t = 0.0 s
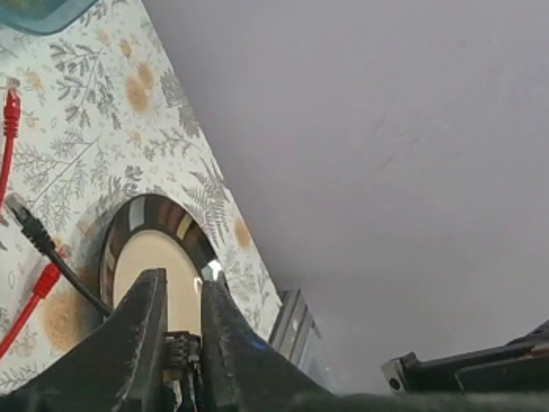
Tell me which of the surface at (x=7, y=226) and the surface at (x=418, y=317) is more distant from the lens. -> the surface at (x=418, y=317)
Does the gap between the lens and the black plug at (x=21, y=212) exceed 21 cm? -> yes
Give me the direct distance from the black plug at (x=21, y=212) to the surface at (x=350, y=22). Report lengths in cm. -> 44.7 cm
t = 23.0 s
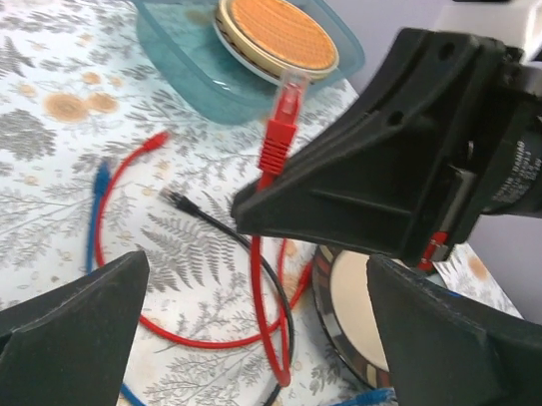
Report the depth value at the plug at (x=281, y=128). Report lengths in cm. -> 16.3 cm
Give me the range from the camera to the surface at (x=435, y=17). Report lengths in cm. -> 65.1 cm
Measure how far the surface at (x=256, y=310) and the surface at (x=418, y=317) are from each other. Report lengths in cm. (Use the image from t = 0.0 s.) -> 24.1 cm
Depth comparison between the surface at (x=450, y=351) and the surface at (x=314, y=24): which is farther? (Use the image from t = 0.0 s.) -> the surface at (x=450, y=351)
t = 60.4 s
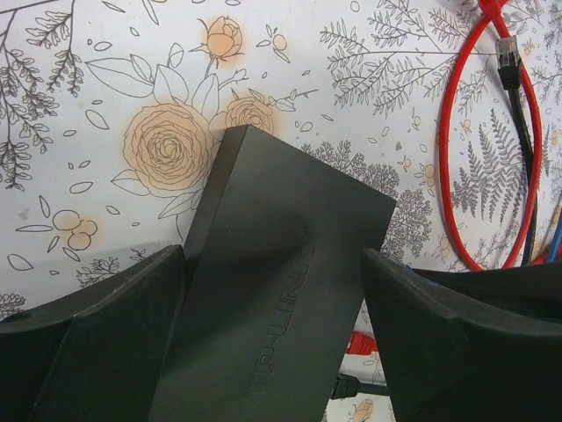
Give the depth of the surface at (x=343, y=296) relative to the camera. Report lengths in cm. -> 18.3 cm
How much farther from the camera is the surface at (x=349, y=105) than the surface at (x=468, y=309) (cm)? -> 11.7 cm
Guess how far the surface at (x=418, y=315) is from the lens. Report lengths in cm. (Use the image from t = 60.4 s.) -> 9.1 cm
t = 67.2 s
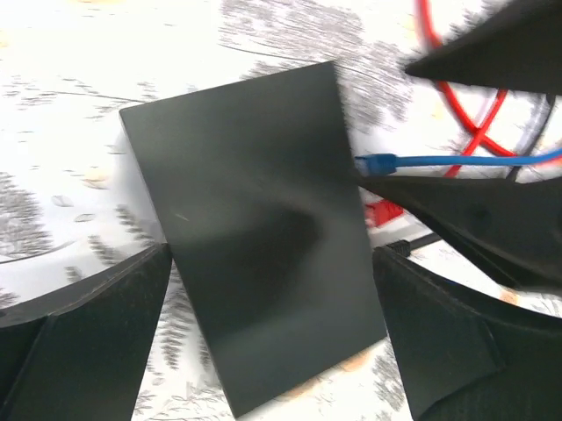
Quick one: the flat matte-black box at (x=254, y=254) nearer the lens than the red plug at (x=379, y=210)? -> yes
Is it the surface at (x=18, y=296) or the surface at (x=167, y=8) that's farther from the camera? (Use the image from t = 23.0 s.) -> the surface at (x=167, y=8)
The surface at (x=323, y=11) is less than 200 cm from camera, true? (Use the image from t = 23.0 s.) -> yes
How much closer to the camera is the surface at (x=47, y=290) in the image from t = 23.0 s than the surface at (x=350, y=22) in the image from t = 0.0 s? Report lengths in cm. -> 40.6 cm
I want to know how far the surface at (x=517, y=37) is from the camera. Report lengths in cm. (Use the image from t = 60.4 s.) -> 27.2 cm
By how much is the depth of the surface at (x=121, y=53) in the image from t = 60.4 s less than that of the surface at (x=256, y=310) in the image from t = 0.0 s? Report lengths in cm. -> 63.2 cm
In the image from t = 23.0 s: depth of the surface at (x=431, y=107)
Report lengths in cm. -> 16.9 cm
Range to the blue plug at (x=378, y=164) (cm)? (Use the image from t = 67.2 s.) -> 18.7 cm
